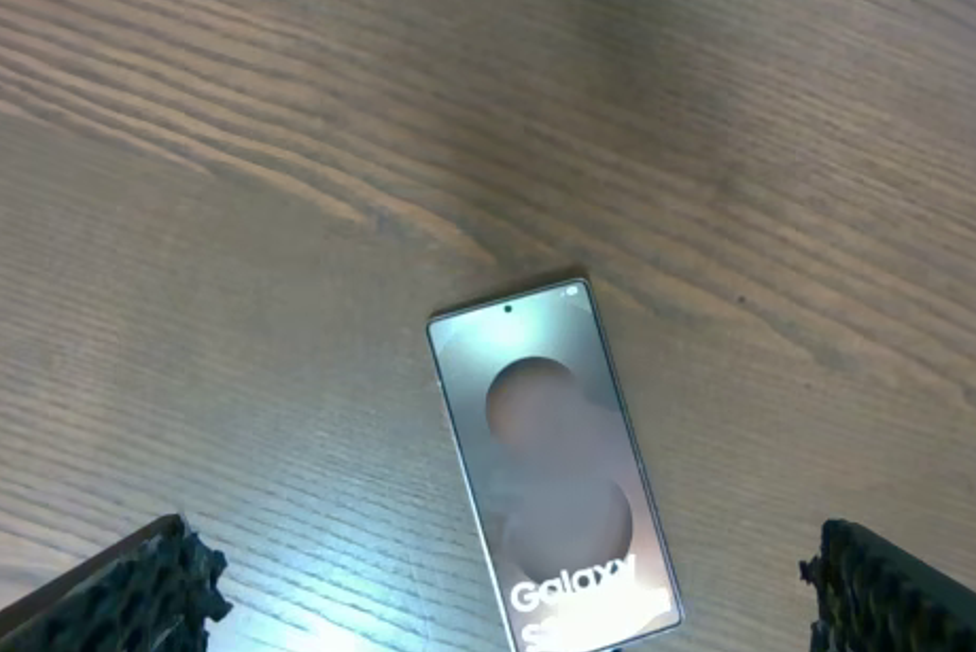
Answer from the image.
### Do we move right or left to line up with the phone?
Right.

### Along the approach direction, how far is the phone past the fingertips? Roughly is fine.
7 inches.

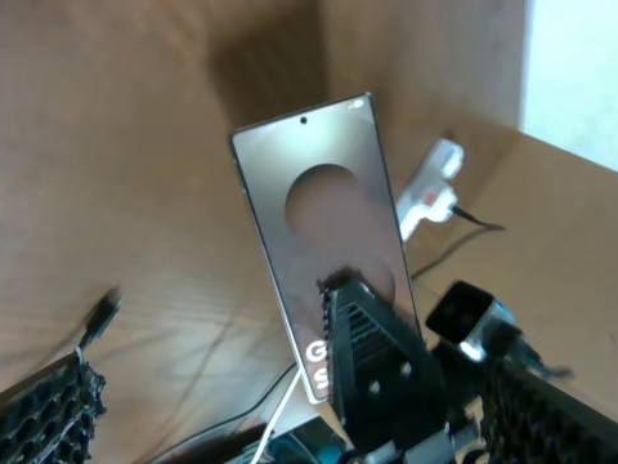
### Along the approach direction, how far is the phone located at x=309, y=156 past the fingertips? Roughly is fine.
5 inches.

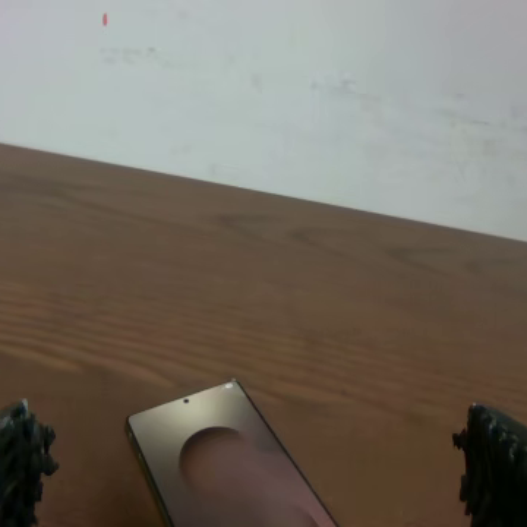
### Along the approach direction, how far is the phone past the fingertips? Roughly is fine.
4 inches.

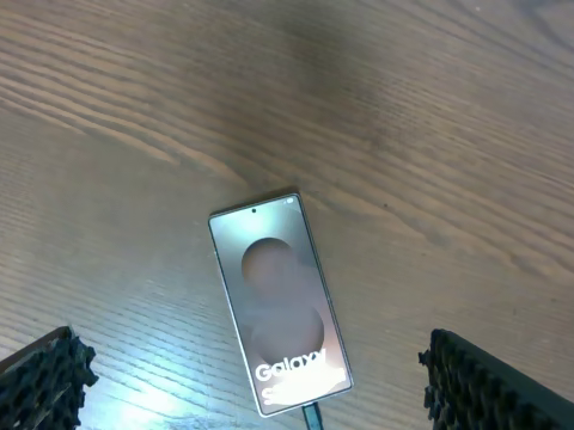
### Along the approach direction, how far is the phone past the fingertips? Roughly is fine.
7 inches.

